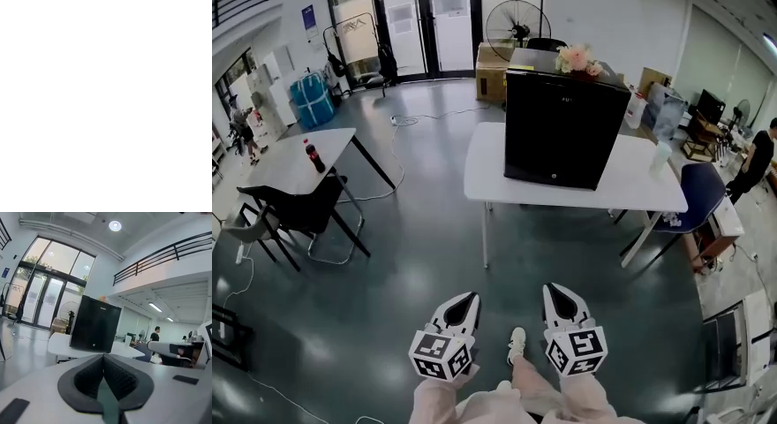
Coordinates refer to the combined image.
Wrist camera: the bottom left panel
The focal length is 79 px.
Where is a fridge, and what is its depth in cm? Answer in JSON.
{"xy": [93, 327], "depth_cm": 72.7}
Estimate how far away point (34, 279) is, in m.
2.74
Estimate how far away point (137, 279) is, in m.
2.61
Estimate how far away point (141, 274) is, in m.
2.50
